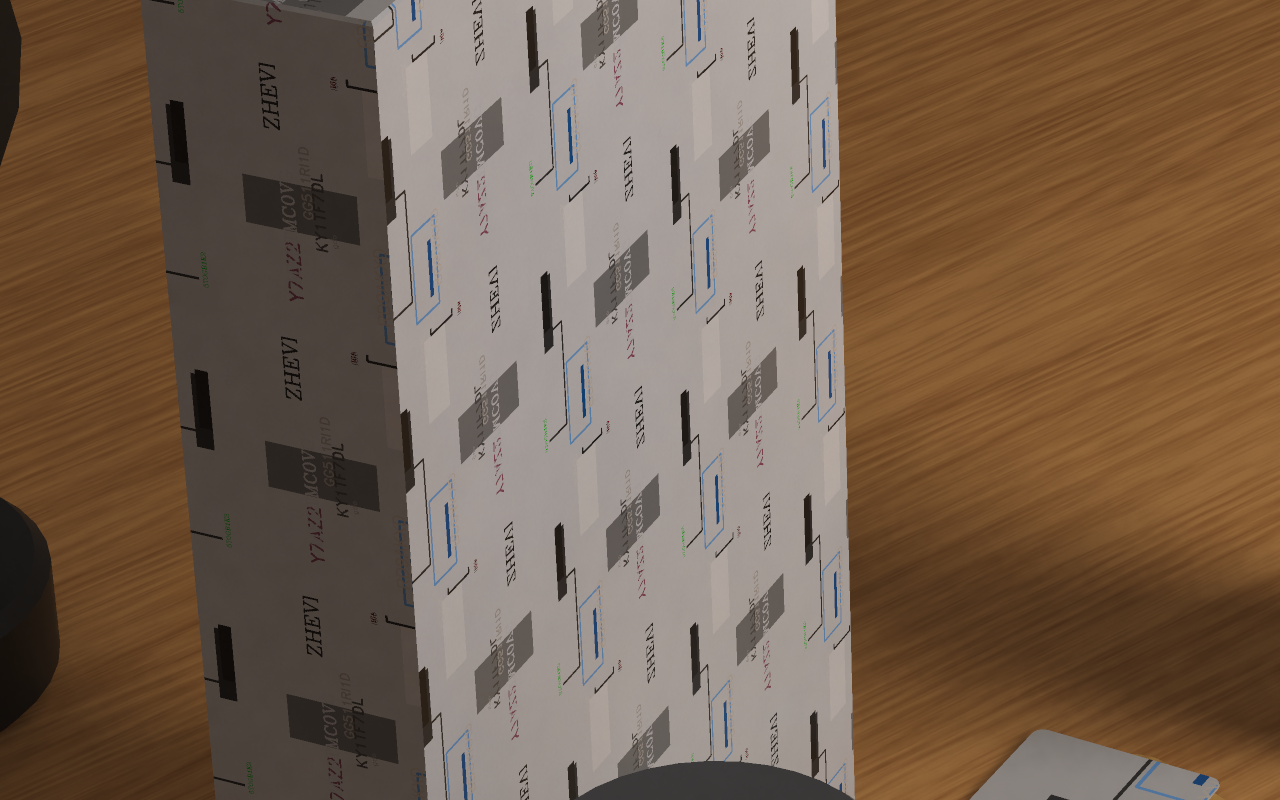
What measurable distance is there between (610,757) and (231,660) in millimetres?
116

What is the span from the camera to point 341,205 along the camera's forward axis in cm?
113.6

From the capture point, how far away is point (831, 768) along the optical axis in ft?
4.652

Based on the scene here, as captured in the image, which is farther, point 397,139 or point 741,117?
point 741,117

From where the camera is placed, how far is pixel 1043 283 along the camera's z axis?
1.679 m

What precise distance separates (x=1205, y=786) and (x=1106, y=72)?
0.411 metres

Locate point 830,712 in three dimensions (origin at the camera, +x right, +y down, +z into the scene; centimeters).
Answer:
(4.8, 7.9, 141.0)

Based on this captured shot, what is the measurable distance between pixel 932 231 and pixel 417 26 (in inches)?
23.52

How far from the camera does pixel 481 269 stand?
1.177m

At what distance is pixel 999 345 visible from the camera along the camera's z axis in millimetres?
1647

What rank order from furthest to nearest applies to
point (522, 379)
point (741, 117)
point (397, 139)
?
point (741, 117) > point (522, 379) > point (397, 139)

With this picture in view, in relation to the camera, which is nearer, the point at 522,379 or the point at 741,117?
the point at 522,379

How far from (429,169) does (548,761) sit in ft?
0.565

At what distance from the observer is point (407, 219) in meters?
1.141

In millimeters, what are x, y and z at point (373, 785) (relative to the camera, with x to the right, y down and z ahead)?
(-58, 83, 1209)

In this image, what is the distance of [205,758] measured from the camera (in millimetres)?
1474

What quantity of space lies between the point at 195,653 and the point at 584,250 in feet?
1.090

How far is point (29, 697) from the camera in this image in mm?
1490

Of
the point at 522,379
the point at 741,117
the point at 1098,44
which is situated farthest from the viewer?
the point at 1098,44

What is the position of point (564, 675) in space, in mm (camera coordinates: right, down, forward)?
(-17, 62, 1257)

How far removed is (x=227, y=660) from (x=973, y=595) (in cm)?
36.5

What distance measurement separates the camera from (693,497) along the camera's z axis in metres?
1.303

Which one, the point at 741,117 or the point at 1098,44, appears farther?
the point at 1098,44
